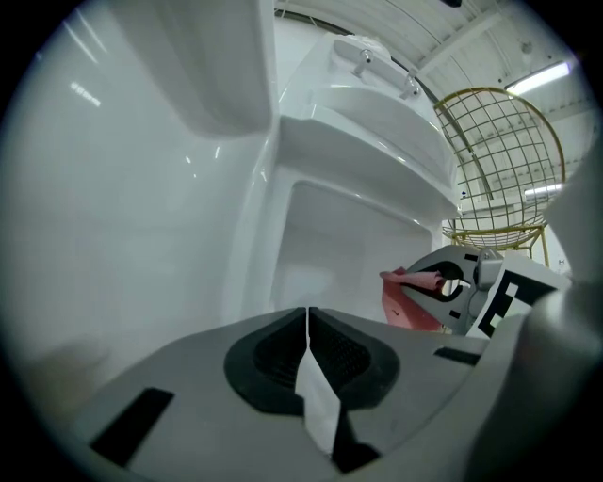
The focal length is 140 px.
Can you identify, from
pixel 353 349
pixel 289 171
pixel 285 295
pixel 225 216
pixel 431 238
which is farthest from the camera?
pixel 285 295

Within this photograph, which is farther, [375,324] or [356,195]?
[356,195]

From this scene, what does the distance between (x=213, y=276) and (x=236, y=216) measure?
0.04 meters

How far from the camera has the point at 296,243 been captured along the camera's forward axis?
293 millimetres

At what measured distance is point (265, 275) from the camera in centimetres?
11.9

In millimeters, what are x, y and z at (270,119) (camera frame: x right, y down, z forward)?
(-22, -84, 80)

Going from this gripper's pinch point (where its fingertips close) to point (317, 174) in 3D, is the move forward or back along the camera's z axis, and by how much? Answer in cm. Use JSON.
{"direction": "forward", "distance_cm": 2.9}

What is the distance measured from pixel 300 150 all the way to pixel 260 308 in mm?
152

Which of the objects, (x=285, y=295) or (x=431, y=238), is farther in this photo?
(x=285, y=295)

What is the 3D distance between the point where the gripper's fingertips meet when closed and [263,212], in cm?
8.9

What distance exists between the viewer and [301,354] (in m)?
0.09

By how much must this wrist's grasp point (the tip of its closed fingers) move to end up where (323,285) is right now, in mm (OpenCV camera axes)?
(36, 48, 191)

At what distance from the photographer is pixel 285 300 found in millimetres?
278

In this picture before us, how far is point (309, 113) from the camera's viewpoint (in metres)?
0.10

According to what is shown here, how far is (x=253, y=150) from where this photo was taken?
0.275 feet

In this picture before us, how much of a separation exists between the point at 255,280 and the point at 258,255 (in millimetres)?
21

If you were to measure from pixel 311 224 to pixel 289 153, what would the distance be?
15.6cm

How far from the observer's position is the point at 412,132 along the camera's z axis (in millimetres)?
101

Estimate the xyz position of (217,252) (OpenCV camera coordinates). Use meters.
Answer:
(-0.052, 0.008, 0.077)

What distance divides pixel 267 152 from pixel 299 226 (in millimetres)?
198

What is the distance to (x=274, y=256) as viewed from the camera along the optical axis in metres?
0.12

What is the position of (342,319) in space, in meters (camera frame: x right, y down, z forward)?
(0.025, 0.052, 0.083)

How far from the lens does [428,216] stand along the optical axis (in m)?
0.18

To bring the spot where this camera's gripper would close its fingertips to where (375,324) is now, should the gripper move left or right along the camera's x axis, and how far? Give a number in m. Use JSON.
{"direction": "right", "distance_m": 0.036}

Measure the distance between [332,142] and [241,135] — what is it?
0.08 meters

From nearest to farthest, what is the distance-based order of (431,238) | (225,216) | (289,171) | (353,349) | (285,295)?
1. (353,349)
2. (225,216)
3. (289,171)
4. (431,238)
5. (285,295)

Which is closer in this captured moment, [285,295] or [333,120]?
[333,120]
